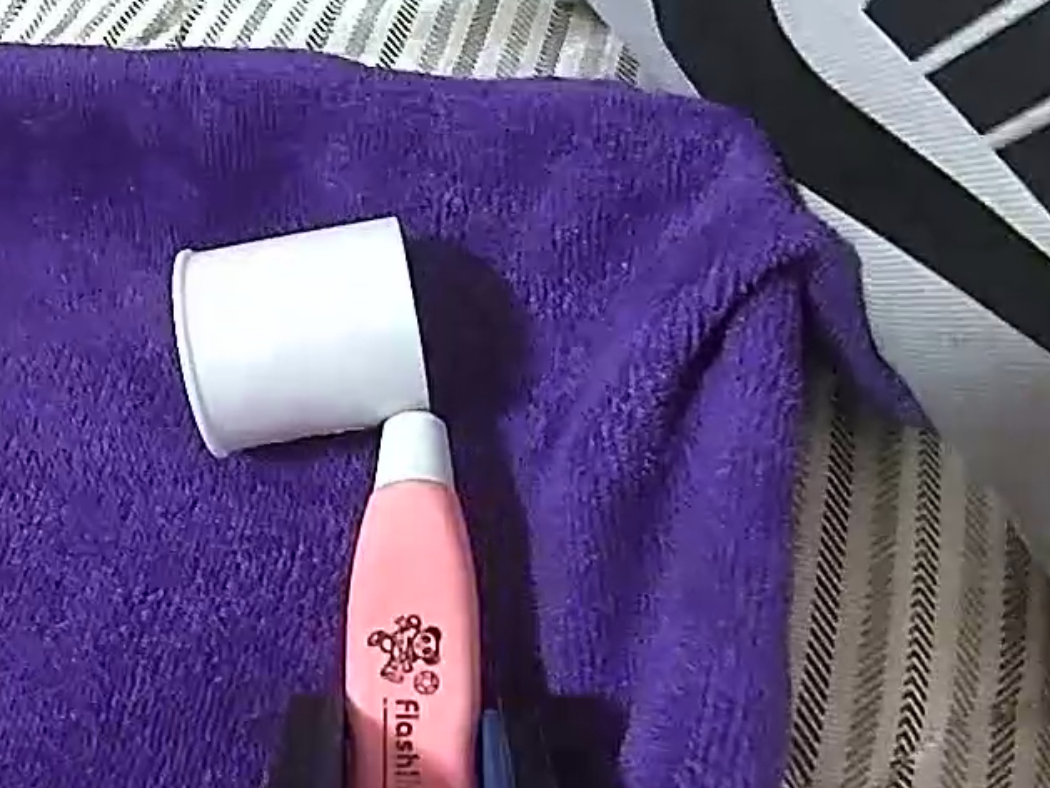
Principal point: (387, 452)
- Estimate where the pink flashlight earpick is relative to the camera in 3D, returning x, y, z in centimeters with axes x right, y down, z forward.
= (0.0, 2.4, 12.0)
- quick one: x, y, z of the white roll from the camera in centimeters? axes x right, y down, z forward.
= (-1.4, -1.6, 13.2)
